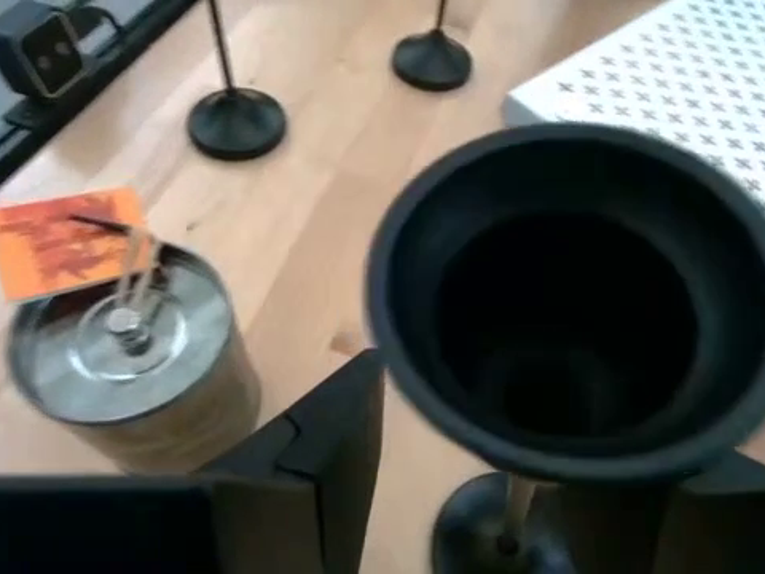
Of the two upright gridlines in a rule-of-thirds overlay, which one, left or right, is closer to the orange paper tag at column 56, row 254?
left

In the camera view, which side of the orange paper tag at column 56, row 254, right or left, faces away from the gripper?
left

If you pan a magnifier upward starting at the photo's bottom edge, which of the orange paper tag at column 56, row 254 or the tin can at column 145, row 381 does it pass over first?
the tin can

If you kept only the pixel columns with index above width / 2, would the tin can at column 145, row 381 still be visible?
no

